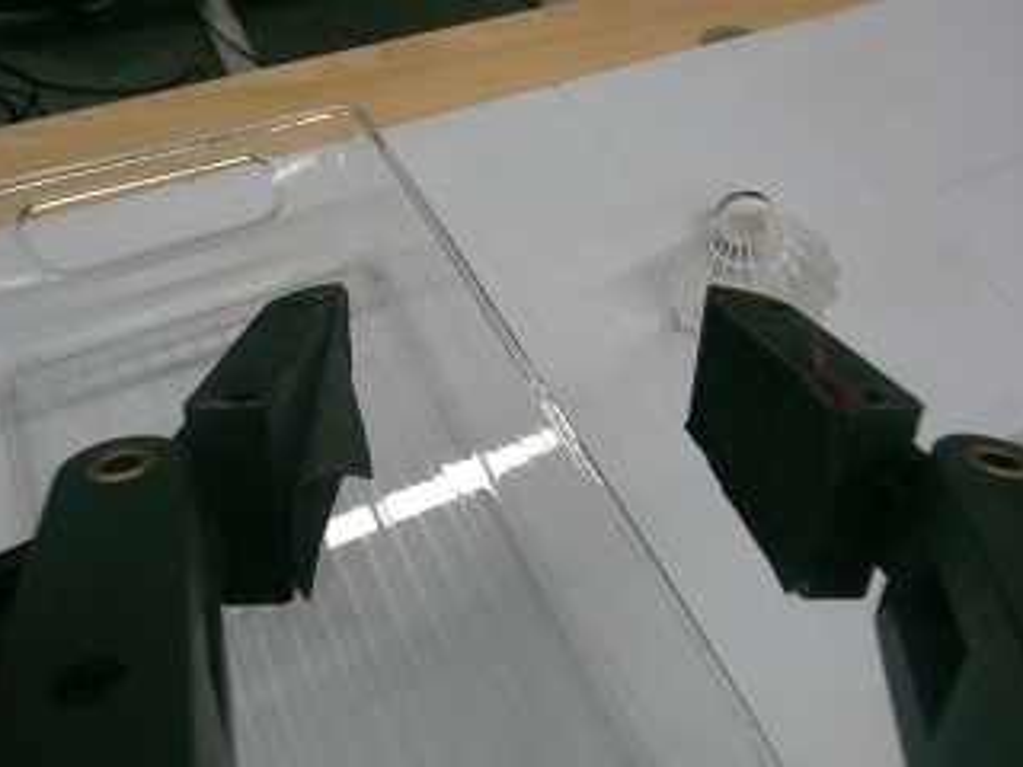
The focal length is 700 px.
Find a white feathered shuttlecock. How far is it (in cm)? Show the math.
Pixel: (759, 254)
Edges: (675, 266), (831, 249)
Size in pixels = √((831 − 675)² + (266 − 249)²) = 157 px
Physical size ≈ 6.4 cm
Depth = focal length × physical size / size in pixels = 700 × 6.4 / 157 = 28.5 cm
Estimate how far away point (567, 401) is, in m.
0.274
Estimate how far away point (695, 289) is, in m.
0.303
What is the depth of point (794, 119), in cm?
38.2
